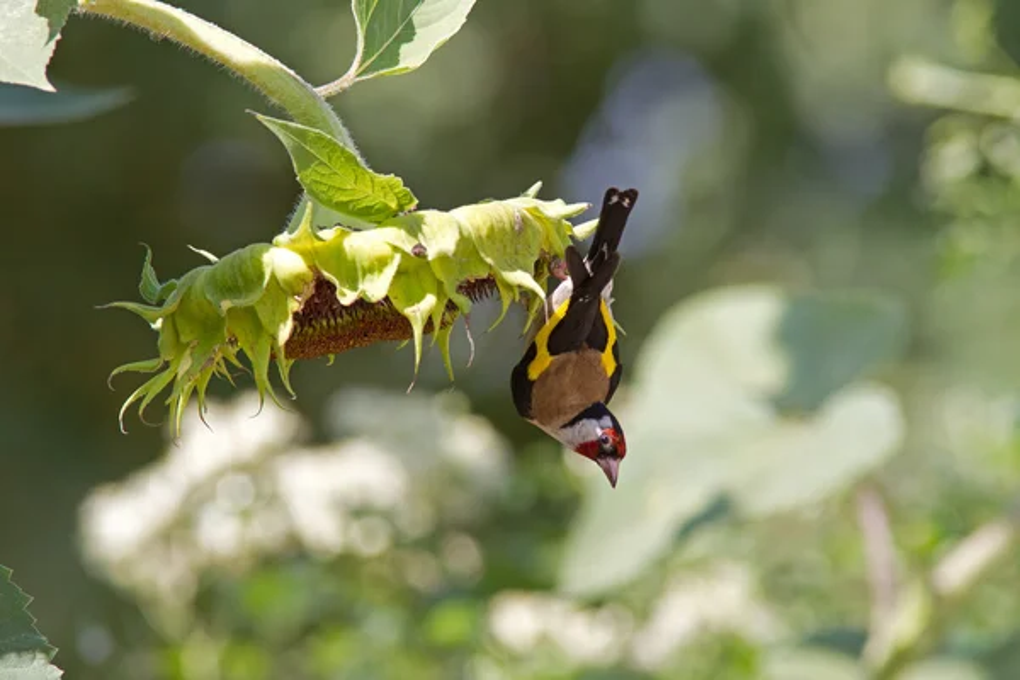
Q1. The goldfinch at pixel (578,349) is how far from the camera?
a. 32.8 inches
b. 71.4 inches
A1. a. 32.8 inches

